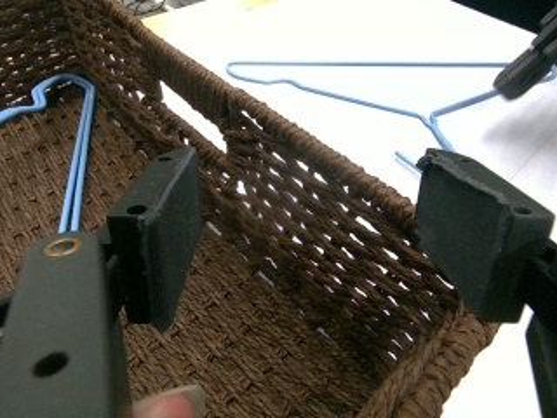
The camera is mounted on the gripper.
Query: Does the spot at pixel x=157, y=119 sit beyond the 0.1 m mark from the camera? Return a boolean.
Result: True
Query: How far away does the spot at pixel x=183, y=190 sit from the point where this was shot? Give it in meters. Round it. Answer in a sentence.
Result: In camera coordinates, the spot at pixel x=183, y=190 has a depth of 0.10 m.
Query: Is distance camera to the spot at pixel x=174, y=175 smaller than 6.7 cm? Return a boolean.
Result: False
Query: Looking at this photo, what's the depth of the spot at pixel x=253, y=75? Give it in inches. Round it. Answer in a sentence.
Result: The camera is separated from the spot at pixel x=253, y=75 by 16 in.
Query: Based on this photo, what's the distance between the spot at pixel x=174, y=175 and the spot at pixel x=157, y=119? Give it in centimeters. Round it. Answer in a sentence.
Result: The distance separating the spot at pixel x=174, y=175 and the spot at pixel x=157, y=119 is roughly 19 cm.
